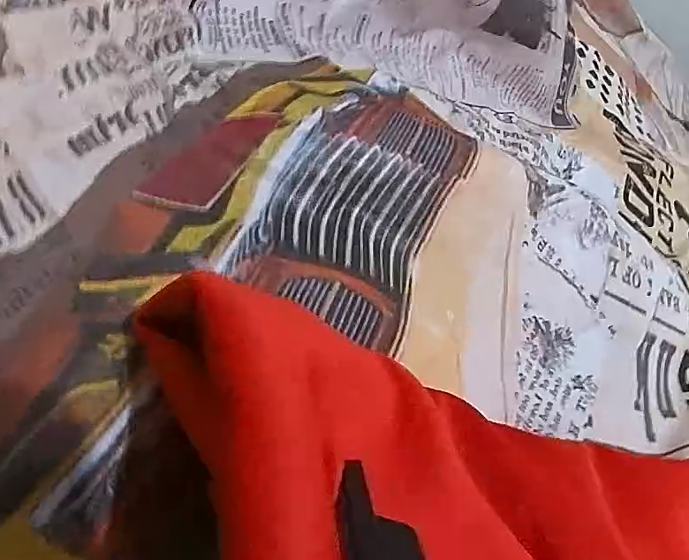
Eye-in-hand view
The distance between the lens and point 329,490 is 3.8 inches.
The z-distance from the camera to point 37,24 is 5.3 inches.
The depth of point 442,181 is 8.3 inches.
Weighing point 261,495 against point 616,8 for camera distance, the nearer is point 261,495.
